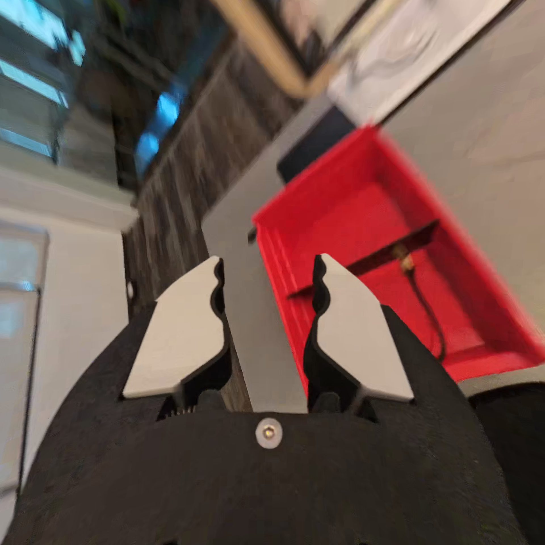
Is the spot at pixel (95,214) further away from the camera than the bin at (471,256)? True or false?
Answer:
True.
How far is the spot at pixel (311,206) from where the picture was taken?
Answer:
374 mm.
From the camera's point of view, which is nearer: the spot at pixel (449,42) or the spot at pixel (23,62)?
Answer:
It looks like the spot at pixel (449,42) is nearer.
